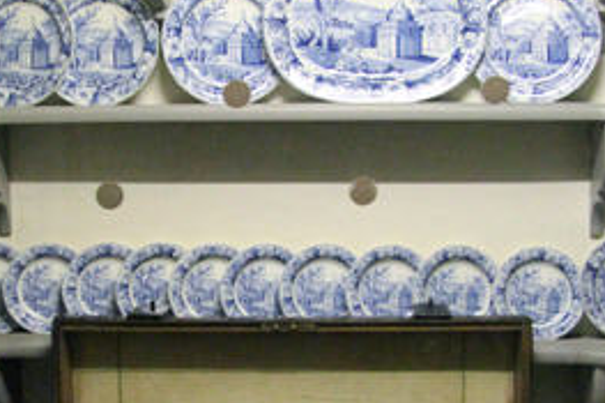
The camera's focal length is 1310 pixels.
range the blue and white plate at (376, 21) to the surface at (192, 19) (meters):
0.35
distance from camera to the blue and white plate at (376, 21) (meters):
2.49
the surface at (221, 385) camera depth (meters):
2.51
the surface at (192, 19) depth (meters):
2.52
the surface at (63, 79) depth from viewpoint (meters):
2.53
the surface at (235, 247) depth from viewpoint (meters):
2.59
